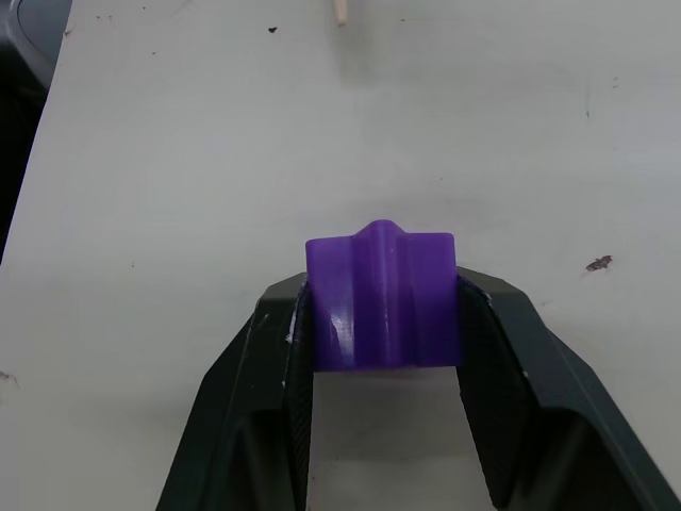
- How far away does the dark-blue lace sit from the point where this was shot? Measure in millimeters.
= not in this picture
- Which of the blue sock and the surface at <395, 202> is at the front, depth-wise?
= no blue sock visible
- Can you tell how far the purple block is from the camera? Measure in millimeters.
= 81
- Range to the surface at <320, 248>? Measure in millimeters.
= 88
